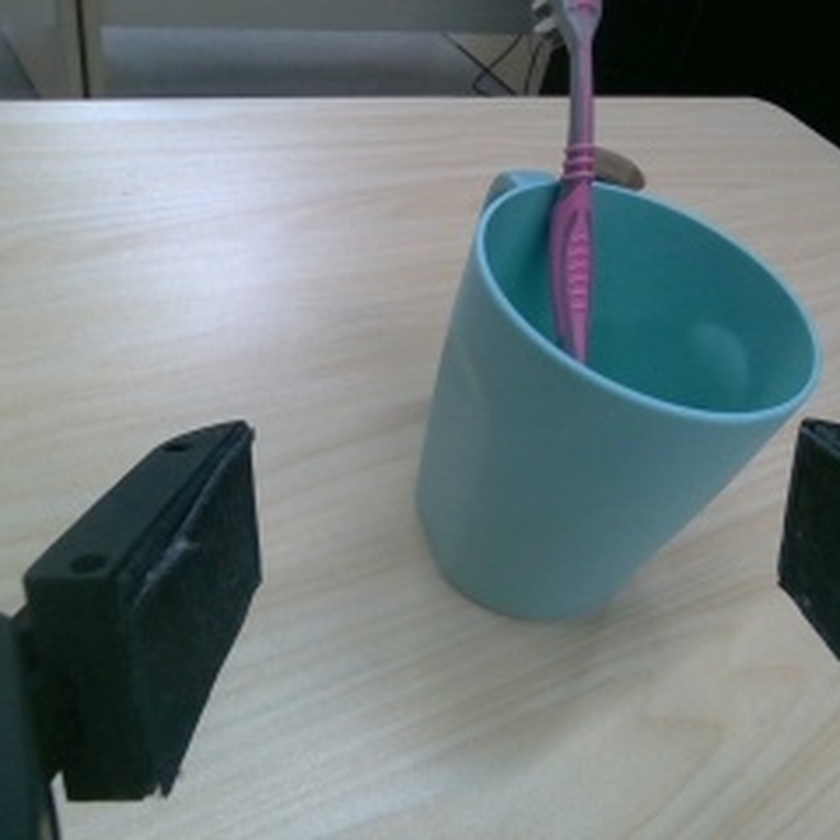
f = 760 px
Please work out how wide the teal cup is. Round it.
Approximately 7 cm
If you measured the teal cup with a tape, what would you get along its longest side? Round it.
Approximately 12 cm
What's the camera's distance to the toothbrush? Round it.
Approximately 20 cm
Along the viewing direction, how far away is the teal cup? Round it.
Approximately 17 cm
